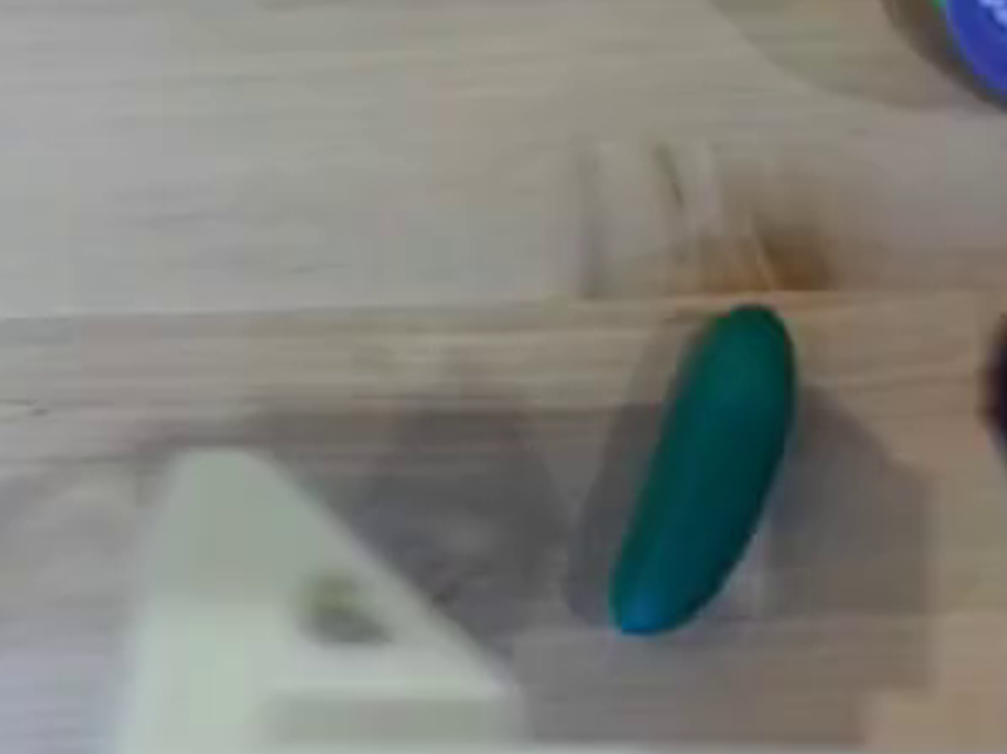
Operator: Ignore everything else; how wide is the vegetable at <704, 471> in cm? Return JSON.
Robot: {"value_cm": 2.9}
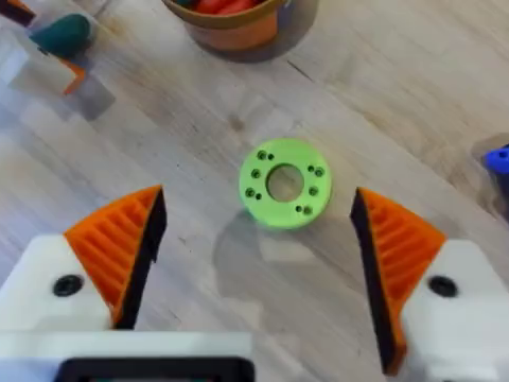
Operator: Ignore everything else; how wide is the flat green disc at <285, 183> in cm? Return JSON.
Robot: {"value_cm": 8.7}
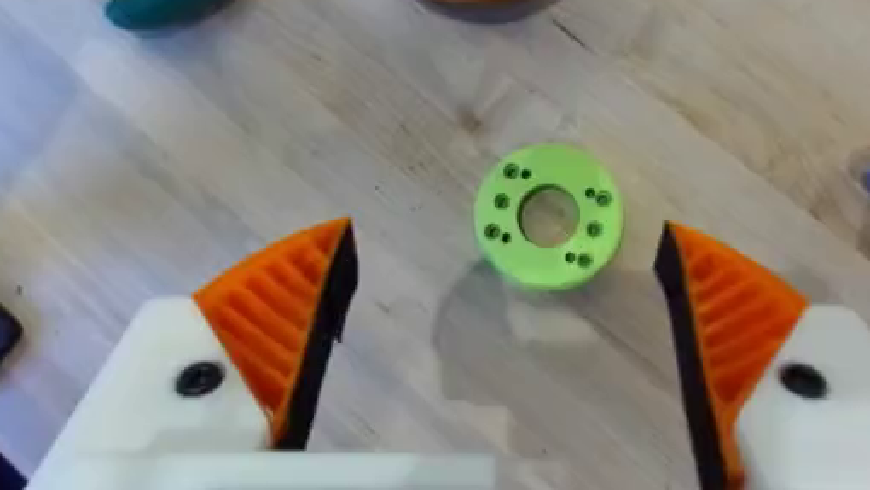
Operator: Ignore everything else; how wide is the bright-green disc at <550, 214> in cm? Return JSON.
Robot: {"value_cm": 8.7}
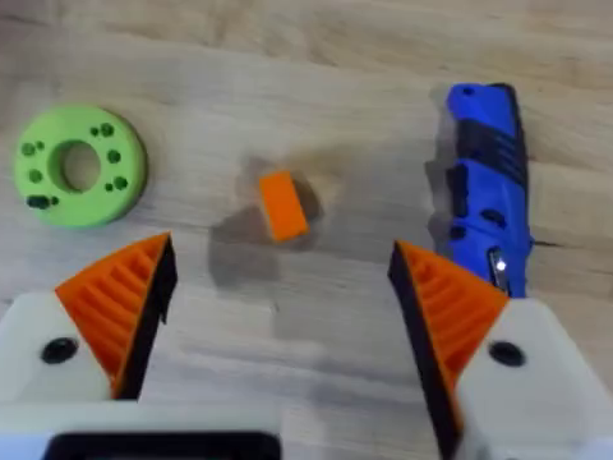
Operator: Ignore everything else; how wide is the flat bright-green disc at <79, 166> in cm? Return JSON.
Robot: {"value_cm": 9.2}
